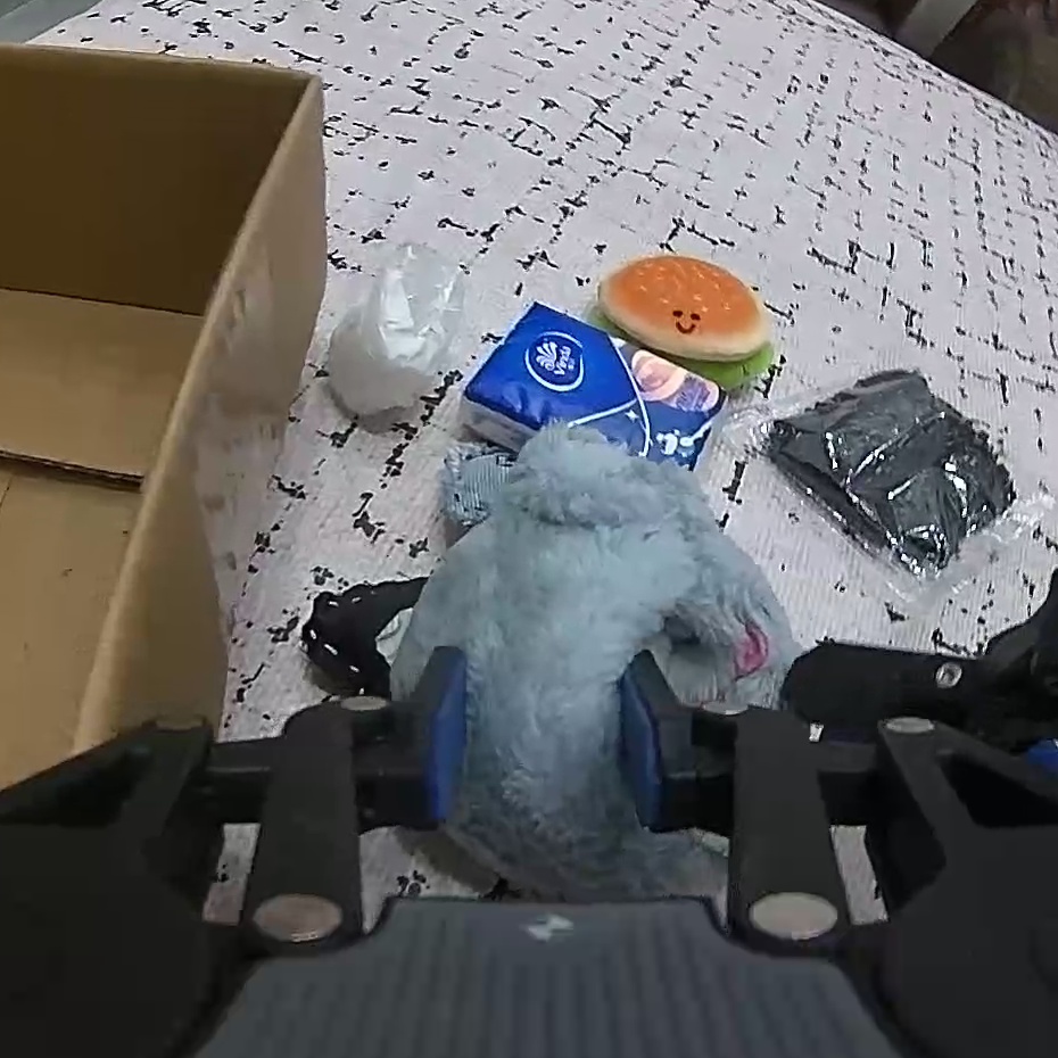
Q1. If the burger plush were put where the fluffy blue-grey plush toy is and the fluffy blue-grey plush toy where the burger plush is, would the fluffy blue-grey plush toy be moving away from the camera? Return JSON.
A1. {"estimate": "yes"}

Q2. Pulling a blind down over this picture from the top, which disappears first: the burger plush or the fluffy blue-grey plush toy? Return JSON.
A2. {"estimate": "the burger plush"}

